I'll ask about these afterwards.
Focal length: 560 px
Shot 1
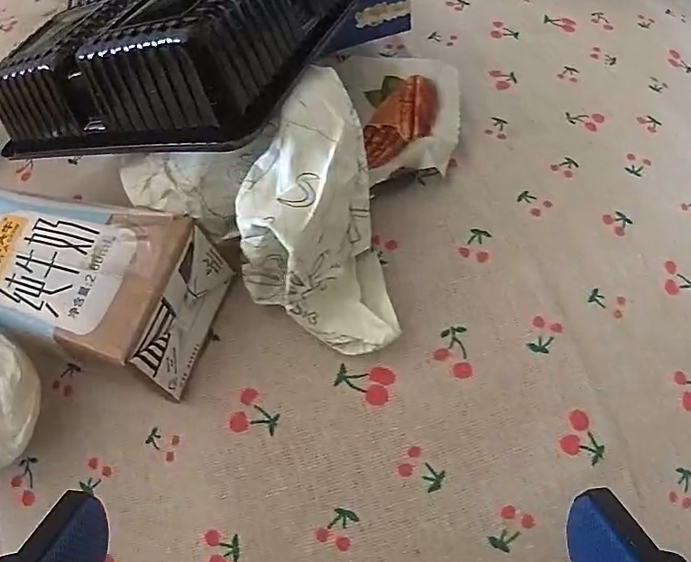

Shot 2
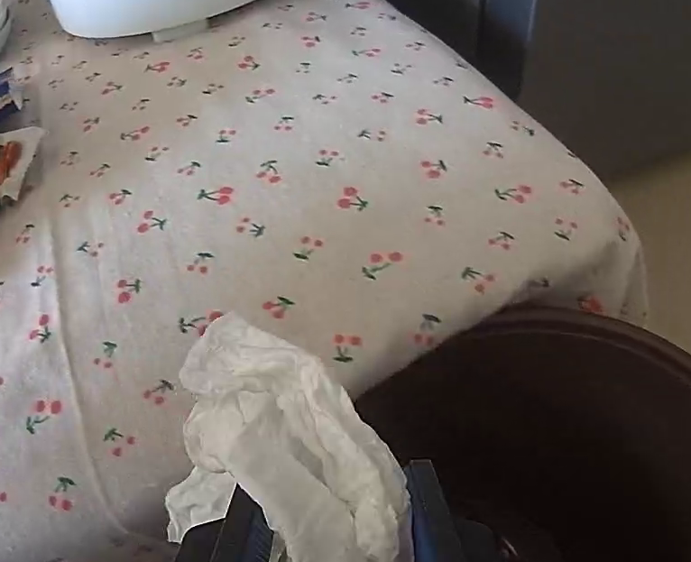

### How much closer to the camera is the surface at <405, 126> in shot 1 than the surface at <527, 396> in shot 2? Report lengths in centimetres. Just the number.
8.6

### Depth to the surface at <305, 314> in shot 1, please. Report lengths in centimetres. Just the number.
16.2

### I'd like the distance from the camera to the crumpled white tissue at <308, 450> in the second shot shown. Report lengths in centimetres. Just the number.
10.6

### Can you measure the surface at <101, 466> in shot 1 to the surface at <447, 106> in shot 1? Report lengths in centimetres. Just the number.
17.6

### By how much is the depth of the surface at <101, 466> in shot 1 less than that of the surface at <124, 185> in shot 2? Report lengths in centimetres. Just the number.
11.4

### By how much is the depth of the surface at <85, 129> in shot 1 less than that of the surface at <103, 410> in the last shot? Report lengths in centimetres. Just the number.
4.3

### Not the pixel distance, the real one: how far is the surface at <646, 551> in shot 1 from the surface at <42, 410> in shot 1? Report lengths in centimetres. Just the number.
19.0

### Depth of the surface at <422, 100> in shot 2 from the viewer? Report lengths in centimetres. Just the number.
30.2

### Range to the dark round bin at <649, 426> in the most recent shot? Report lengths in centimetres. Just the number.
24.9

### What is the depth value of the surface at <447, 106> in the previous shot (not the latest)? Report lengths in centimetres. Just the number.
19.8

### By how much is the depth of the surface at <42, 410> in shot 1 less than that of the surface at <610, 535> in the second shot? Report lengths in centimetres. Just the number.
15.1

